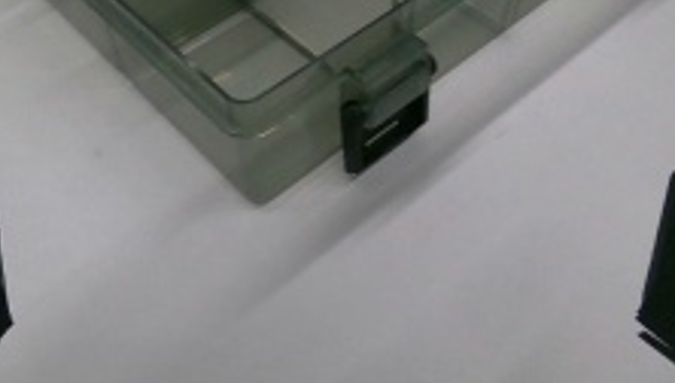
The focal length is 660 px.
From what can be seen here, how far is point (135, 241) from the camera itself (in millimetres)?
165

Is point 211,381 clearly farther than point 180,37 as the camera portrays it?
No

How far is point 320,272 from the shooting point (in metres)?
0.161

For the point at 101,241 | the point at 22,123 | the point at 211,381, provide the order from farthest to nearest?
the point at 22,123, the point at 101,241, the point at 211,381

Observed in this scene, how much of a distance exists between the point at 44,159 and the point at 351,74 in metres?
0.092

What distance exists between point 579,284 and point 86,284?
0.118 m

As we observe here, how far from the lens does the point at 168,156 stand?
0.594 ft

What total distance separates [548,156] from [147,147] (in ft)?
0.359

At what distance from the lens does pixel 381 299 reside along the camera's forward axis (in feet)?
0.514

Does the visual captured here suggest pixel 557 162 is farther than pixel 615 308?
Yes

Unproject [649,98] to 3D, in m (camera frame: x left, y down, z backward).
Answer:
(-0.087, -0.026, -0.193)

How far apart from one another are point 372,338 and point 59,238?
0.275ft

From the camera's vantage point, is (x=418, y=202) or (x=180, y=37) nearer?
(x=418, y=202)

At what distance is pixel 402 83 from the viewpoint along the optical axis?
0.159m

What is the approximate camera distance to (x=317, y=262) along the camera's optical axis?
16.2 cm

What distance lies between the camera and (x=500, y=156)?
0.593 ft

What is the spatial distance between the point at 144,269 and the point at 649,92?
14.7cm

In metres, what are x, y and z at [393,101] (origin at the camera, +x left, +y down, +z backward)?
(-0.013, -0.021, -0.160)

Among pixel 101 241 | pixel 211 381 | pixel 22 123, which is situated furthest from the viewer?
pixel 22 123

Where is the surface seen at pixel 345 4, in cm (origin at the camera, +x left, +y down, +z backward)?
(-0.2, -4.8, -17.2)

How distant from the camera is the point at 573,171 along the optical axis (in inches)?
7.01

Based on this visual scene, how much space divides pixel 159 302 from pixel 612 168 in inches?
4.75

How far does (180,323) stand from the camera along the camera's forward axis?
0.499 ft
